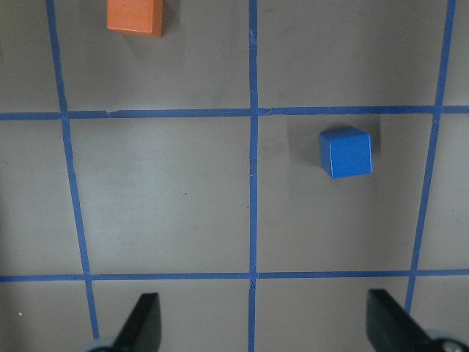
required lateral move for the blue block:
Right
the blue block depth along approach from fingertips:
25.0 cm
